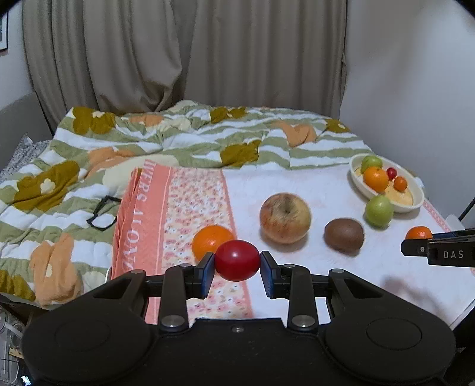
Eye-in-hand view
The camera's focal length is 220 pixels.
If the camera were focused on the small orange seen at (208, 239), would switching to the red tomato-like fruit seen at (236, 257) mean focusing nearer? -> yes
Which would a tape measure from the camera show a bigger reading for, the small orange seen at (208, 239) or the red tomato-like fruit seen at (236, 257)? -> the small orange
